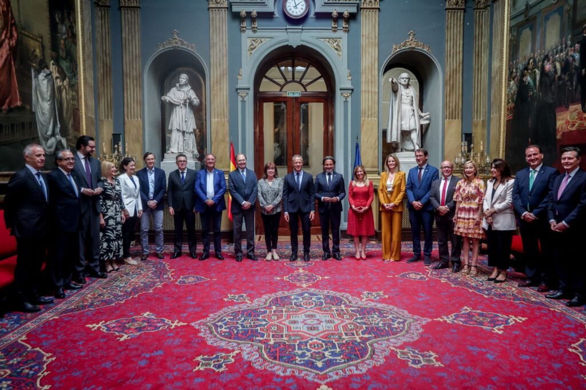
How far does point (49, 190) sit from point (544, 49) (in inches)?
272

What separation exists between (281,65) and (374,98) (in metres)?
2.21

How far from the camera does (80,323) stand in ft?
11.2

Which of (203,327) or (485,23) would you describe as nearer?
(203,327)

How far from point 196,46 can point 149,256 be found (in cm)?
433

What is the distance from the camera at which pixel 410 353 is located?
9.35ft

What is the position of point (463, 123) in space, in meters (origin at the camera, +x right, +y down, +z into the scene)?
(3.61, -1.52, 7.94)

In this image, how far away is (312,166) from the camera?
28.0ft

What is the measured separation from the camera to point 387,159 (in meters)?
6.17

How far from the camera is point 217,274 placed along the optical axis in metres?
5.18

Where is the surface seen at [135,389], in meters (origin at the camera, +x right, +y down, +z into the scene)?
(-1.00, 1.23, 2.38)

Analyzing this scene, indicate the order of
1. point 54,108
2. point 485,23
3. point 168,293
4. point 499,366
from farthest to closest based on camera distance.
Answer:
point 485,23
point 54,108
point 168,293
point 499,366

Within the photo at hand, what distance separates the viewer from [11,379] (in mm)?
2500

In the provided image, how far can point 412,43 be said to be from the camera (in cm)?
784

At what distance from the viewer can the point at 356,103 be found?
311 inches

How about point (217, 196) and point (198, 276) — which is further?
point (217, 196)

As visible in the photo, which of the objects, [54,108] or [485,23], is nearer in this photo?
[54,108]

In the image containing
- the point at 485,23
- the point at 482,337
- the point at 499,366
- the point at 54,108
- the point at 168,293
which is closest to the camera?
the point at 499,366

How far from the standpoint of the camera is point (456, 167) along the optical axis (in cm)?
790

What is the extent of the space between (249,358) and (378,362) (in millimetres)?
942

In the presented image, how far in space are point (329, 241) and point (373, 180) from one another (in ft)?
5.15

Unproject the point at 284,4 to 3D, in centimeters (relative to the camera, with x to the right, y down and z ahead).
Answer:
(-18, -392, 770)

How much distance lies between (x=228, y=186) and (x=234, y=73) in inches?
93.4
